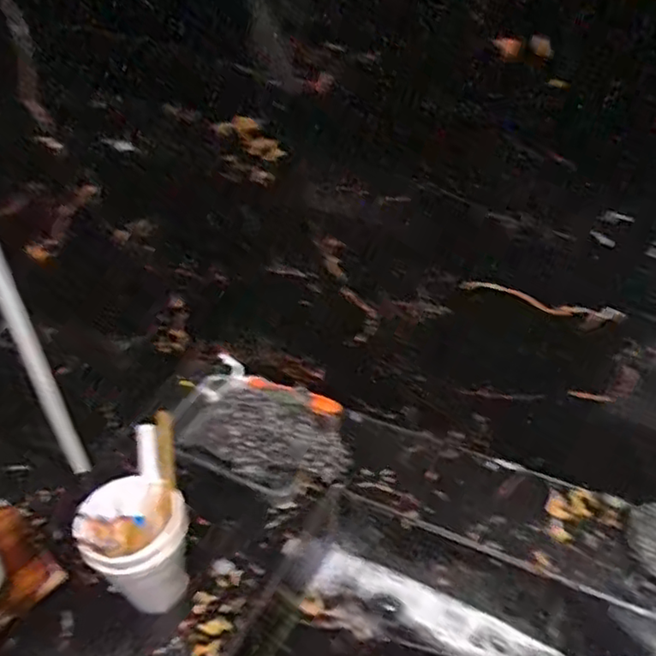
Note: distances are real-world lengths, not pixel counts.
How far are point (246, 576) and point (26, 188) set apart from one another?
380 millimetres

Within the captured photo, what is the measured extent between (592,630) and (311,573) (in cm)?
27.4

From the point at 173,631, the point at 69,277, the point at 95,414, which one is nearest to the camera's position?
the point at 173,631

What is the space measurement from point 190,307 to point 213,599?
342 mm

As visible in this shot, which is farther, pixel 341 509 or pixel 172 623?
pixel 341 509

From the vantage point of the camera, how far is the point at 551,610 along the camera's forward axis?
1.973 ft

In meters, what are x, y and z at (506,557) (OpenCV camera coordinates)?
(0.166, 0.214, 0.592)

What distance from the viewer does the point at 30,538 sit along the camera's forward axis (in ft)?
2.022

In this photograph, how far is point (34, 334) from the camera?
576mm

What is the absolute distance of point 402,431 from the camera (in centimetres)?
67.0

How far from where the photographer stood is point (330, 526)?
0.664 m

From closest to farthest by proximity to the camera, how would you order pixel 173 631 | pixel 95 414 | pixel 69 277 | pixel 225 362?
pixel 173 631
pixel 69 277
pixel 95 414
pixel 225 362

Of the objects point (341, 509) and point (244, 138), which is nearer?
point (244, 138)

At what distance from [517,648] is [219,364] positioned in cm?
43.9

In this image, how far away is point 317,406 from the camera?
0.652 metres

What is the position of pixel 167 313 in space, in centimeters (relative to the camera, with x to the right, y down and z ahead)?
(-18.8, -1.8, 74.6)

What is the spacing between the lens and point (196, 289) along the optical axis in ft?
2.495

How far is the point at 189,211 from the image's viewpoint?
27.15 inches

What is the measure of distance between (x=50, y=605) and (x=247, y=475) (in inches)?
7.88

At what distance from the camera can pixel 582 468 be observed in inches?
24.39

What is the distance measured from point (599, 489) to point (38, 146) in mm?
582

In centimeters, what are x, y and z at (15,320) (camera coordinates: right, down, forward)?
(-26.7, -0.6, 54.4)
